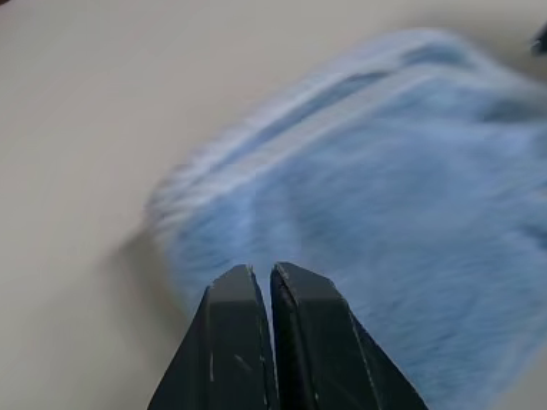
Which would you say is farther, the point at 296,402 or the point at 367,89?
the point at 367,89

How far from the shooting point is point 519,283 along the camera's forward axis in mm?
156

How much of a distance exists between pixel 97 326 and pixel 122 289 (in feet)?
0.06

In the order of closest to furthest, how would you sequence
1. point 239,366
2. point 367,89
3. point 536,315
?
1. point 239,366
2. point 536,315
3. point 367,89

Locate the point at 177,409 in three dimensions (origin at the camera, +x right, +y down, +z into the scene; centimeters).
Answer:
(-1.1, 2.3, 6.3)

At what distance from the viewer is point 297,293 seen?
8.1cm

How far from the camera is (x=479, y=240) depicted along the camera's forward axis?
0.533 feet

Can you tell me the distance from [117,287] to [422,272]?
0.10 meters

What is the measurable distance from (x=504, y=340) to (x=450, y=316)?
0.054 feet

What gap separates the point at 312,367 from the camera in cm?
6.8

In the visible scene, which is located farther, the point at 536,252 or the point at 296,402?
the point at 536,252

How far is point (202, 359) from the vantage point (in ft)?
0.23

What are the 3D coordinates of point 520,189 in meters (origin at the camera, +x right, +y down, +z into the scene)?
(0.073, -0.004, 0.177)

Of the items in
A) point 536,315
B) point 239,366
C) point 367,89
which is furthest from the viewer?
point 367,89

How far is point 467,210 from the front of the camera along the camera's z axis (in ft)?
0.56

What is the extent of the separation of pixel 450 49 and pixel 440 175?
0.226 ft

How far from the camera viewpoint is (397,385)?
0.07 meters

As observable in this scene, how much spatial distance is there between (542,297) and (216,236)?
0.294 ft

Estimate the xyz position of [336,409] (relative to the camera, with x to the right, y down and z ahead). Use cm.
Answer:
(0.7, 2.3, 6.3)

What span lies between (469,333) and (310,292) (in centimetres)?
7.8

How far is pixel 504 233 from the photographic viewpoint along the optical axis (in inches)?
6.48

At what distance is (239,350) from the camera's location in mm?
69

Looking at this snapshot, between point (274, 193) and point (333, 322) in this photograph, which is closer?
point (333, 322)
